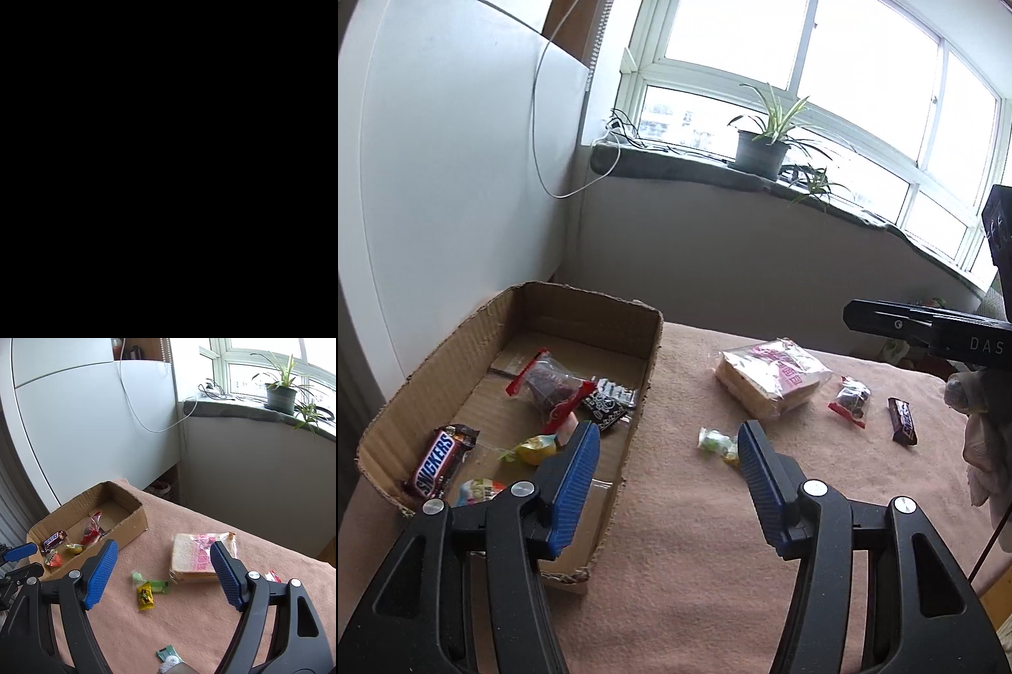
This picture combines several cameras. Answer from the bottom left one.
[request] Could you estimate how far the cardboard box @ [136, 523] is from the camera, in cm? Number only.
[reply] 29.8
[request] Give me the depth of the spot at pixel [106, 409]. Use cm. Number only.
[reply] 39.0
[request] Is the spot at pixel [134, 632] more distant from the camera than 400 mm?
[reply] no
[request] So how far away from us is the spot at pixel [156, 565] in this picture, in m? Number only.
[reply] 0.271
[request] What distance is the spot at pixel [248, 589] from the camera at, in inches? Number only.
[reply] 2.7
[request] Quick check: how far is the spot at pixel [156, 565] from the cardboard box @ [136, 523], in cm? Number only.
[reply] 8.8
